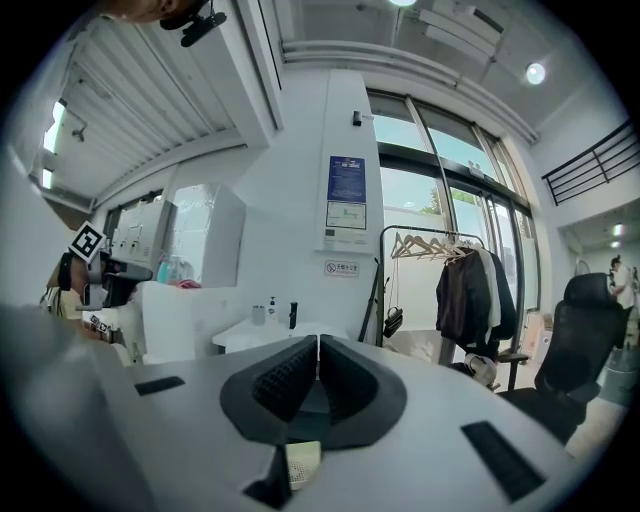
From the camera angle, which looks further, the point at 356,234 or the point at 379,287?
the point at 356,234

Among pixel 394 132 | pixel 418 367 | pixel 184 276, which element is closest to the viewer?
pixel 418 367

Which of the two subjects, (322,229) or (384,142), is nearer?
(322,229)

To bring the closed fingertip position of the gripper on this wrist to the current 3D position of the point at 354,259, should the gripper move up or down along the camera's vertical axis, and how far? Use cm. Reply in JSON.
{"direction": "up", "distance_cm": 5.6}

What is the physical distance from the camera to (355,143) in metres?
1.19

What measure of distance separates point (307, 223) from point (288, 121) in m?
1.27

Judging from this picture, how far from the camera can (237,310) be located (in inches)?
37.85

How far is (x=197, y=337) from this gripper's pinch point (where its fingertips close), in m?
0.82

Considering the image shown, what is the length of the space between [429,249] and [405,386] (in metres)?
1.14

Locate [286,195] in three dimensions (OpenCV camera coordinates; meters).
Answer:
(-0.278, -0.528, 1.162)

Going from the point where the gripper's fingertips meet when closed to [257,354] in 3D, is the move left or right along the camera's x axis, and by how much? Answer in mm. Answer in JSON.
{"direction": "left", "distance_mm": 29}

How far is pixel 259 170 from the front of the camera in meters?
1.20

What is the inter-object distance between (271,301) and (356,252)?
2.219 ft

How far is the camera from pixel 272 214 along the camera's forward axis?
3.752 ft

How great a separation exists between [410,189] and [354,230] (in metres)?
1.13

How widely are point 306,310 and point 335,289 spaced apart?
0.26 metres

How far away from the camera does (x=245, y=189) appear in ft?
3.87

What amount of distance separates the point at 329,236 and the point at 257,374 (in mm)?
1047

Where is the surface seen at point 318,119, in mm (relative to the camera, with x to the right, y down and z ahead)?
(-22, -1509, 1270)

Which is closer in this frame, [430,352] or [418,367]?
[418,367]

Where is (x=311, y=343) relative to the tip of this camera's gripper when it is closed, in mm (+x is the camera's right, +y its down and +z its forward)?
(1, 5, -9)

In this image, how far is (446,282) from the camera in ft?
3.65

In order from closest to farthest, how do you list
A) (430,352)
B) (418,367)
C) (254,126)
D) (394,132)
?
1. (418,367)
2. (254,126)
3. (430,352)
4. (394,132)

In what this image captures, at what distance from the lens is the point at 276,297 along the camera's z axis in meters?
1.06

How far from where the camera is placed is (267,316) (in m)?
0.92

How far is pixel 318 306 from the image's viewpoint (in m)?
1.05

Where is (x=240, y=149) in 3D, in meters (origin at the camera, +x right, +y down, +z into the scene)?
(-0.833, -1.153, 1.255)
